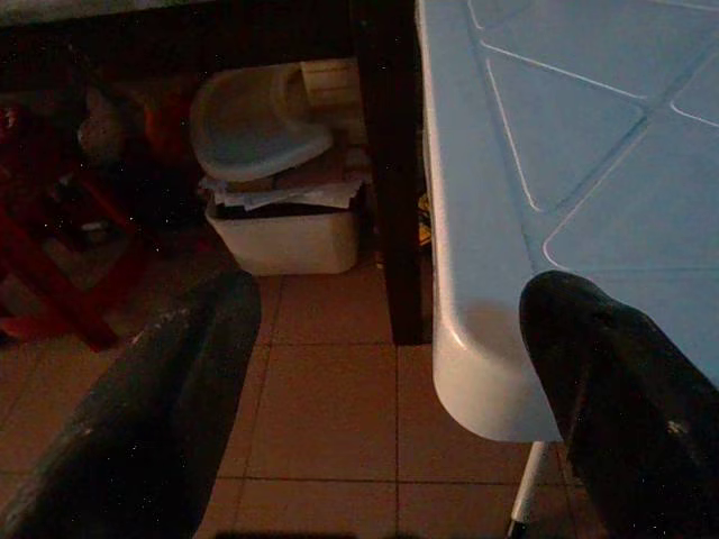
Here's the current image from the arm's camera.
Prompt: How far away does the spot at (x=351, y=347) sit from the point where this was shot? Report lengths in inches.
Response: Maybe 35.0 in.

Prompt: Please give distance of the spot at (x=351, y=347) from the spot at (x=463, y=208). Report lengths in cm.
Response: Roughly 75.1 cm in a straight line.

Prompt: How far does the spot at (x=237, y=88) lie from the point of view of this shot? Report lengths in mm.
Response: Roughly 1025 mm.

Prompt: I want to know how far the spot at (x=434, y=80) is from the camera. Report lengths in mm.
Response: Its depth is about 226 mm.

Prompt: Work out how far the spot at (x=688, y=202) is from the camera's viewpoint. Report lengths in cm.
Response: Looks like 14.9 cm.

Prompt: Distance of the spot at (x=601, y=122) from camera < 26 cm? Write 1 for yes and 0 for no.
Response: 1

